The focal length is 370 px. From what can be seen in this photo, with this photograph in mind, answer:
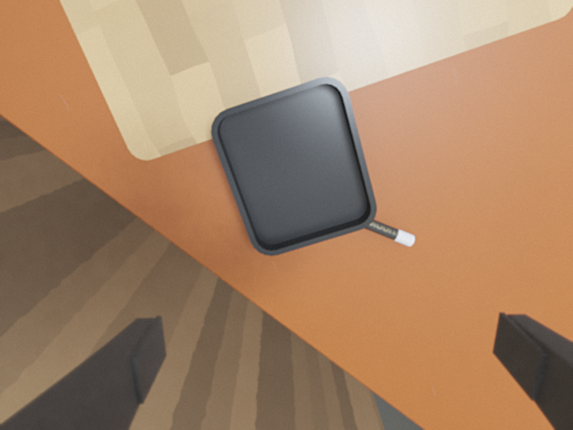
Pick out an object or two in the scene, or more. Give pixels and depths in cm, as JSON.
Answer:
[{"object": "tray", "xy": [295, 166], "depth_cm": 30.6}, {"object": "battery", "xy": [391, 233], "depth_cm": 31.8}]

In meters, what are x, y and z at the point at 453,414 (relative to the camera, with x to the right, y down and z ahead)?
(0.178, 0.212, 0.394)

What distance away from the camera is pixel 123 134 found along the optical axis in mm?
298

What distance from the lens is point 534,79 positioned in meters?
0.293

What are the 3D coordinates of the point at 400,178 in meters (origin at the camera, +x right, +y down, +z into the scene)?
(0.097, -0.031, 0.315)

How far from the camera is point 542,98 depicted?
298mm

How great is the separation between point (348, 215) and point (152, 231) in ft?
2.487

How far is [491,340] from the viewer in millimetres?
367

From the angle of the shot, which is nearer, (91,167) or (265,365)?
(91,167)

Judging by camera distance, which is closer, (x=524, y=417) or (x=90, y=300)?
(x=524, y=417)

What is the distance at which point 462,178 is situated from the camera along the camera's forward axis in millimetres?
316

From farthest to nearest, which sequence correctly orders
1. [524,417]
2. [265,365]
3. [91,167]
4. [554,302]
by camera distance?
[265,365], [524,417], [554,302], [91,167]

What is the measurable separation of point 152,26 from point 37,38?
0.087 meters

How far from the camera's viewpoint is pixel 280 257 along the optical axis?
13.15 inches

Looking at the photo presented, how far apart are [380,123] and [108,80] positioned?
21.5 cm

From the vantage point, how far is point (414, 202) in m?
0.322

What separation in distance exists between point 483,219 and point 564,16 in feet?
0.541

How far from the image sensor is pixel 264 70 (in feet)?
0.937
